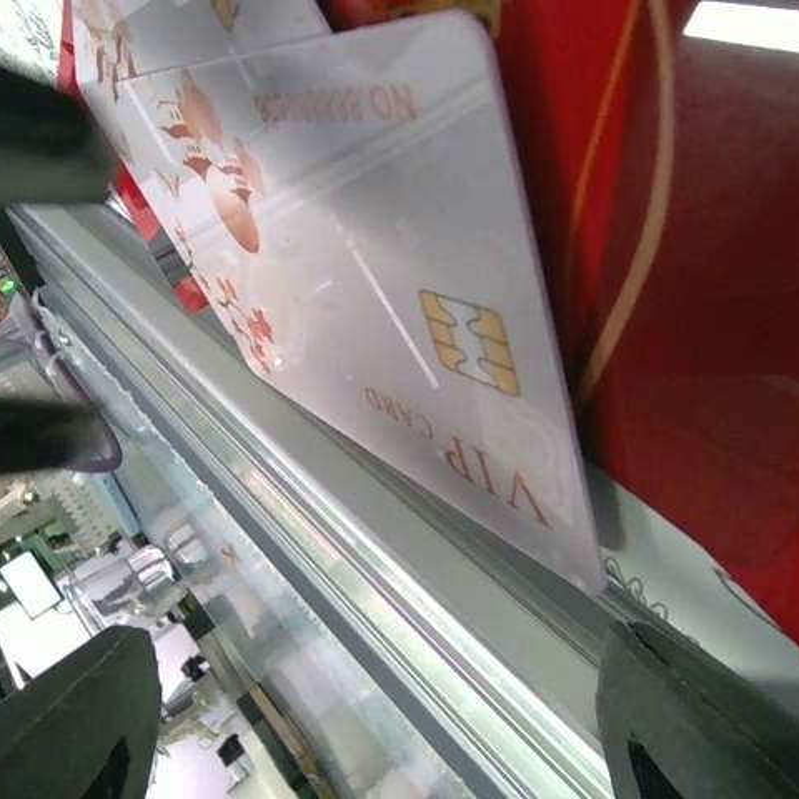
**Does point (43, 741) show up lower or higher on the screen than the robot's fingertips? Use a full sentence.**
In the camera image, point (43, 741) appears lower than the robot's fingertips.

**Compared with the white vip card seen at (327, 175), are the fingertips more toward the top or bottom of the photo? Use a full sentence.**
The fingertips are closer to the bottom edge than the white vip card seen at (327, 175).

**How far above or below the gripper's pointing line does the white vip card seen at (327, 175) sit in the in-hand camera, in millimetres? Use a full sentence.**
Relative to where the jaws point in the wrist view, the white vip card seen at (327, 175) is 62 mm up.

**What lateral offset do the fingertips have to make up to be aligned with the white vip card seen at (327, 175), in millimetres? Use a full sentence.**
Taken left-right from the claw, the white vip card seen at (327, 175) is located 6 mm left.

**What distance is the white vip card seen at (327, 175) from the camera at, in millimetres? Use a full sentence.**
From the viewpoint of this photo, the white vip card seen at (327, 175) is 70 mm away.

